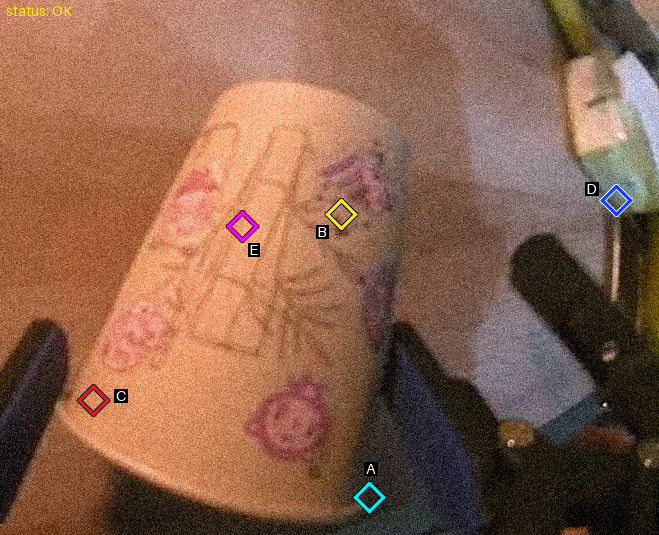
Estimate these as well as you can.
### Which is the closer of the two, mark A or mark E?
mark E

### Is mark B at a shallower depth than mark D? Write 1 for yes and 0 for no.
1

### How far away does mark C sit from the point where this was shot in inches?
3.3

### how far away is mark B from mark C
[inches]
2.3

